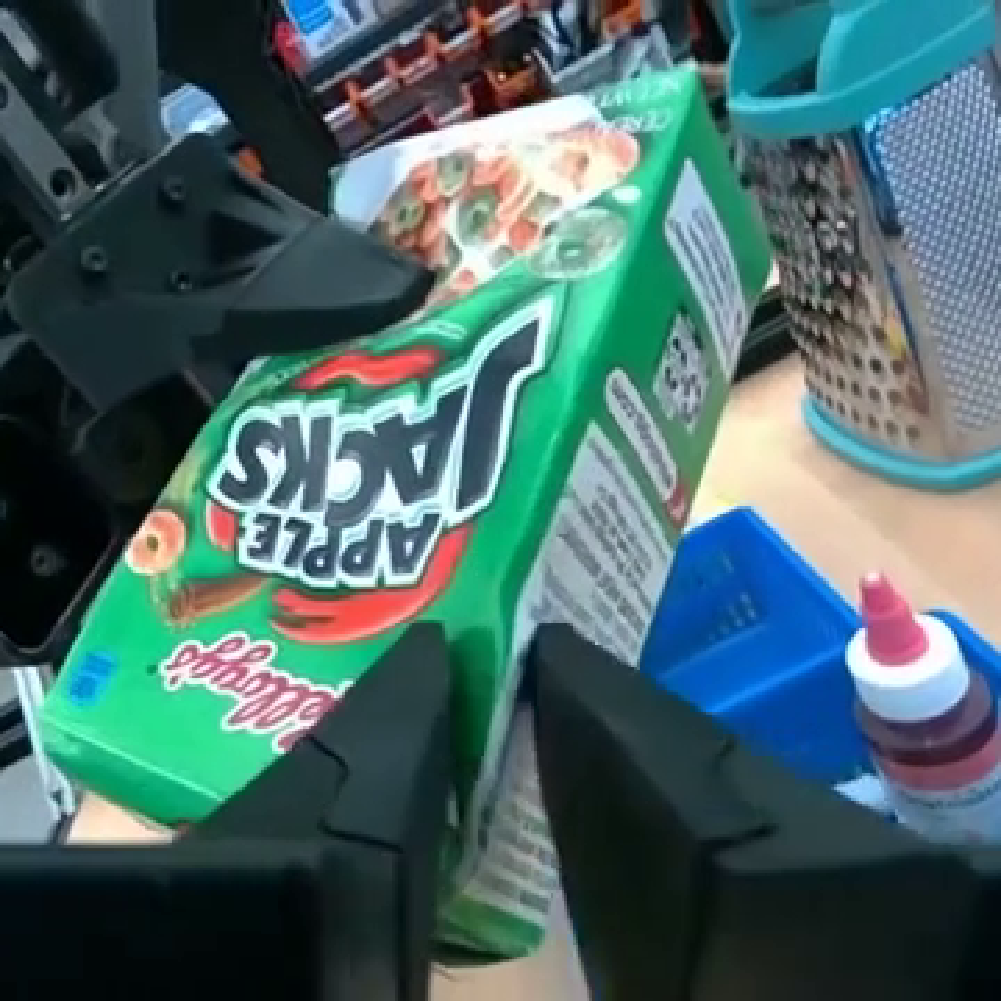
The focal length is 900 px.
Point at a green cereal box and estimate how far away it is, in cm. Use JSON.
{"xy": [440, 471], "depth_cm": 12.4}
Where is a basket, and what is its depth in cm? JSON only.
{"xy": [743, 652], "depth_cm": 40.1}
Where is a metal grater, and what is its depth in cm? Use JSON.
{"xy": [946, 329], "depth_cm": 39.3}
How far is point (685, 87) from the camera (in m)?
0.147
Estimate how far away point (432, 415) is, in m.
0.131
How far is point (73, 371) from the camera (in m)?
0.175
